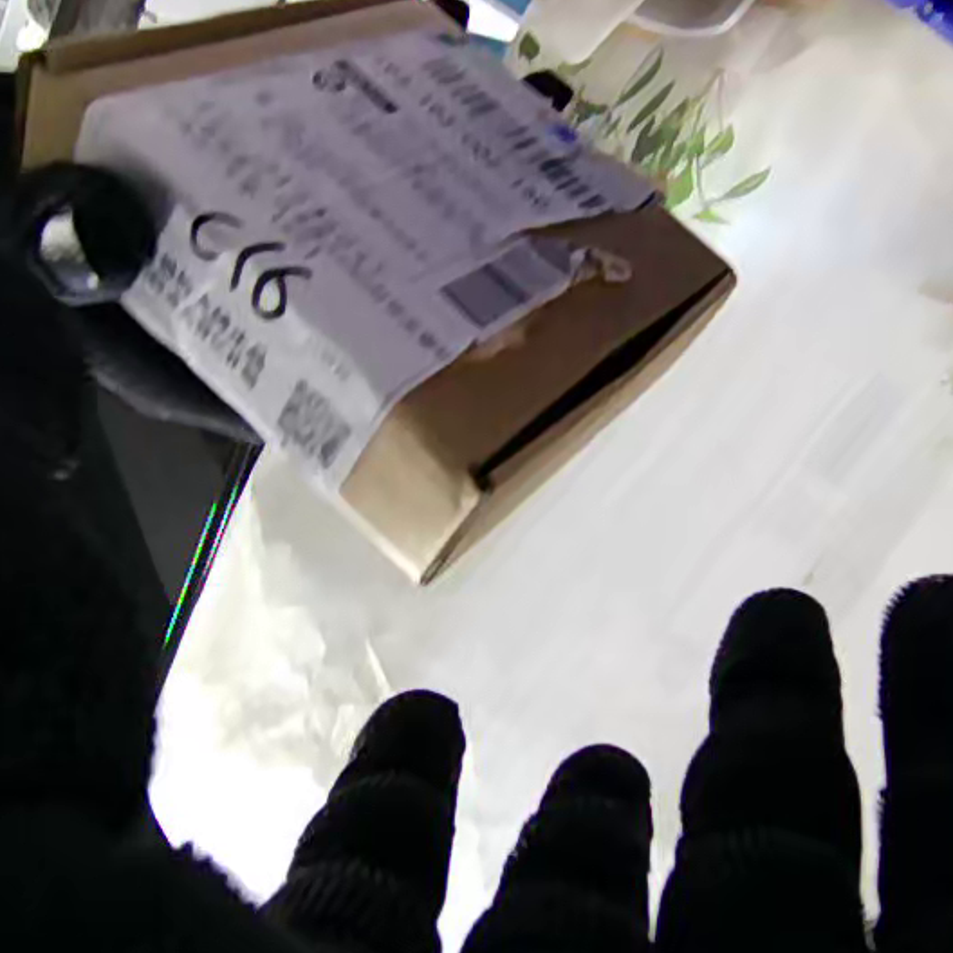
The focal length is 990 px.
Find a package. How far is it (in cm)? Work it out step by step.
Position in the image: (428, 286)
Endpoints: (155, 29), (588, 435)
Size in the image = √((588 - 155)² + (435 - 29)²) = 594 px
Actual size ≈ 11.4 cm
Depth = focal length × actual size / size in the image = 990 × 11.4 / 594 = 19.0 cm
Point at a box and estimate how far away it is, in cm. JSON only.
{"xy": [477, 435], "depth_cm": 16.0}
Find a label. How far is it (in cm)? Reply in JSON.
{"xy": [365, 159], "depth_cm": 19.1}
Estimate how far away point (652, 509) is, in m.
0.806
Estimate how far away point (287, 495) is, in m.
1.080
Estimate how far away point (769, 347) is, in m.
0.806
